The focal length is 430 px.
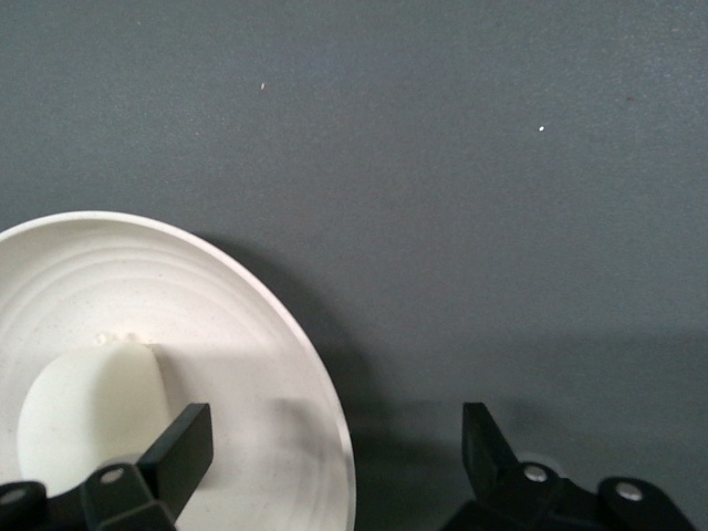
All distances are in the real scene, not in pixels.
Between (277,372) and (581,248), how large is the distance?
4.87 inches

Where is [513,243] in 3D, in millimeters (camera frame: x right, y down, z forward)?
(58, -9, 158)

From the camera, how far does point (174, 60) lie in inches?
6.81

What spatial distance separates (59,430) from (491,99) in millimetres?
201

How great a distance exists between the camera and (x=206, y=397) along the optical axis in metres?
0.176

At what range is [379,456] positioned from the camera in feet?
0.560

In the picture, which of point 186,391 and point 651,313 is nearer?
point 651,313

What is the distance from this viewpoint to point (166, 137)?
17.6 cm

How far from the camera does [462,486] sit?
16.7 centimetres

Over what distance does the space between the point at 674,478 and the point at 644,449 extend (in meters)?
0.014

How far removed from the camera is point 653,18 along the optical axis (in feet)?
0.482

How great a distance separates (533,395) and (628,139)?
0.324 feet

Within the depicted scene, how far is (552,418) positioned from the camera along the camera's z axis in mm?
160

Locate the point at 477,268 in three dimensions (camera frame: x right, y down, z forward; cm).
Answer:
(4.5, 0.0, 16.1)

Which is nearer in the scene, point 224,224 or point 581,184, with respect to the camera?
point 581,184

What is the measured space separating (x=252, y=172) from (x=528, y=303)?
0.387 ft

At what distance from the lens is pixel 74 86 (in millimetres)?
180

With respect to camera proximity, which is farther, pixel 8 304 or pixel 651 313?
pixel 8 304

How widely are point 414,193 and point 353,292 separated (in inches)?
1.77

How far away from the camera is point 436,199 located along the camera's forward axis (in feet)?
0.529

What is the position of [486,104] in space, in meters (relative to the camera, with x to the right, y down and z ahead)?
(0.047, -0.060, 0.156)
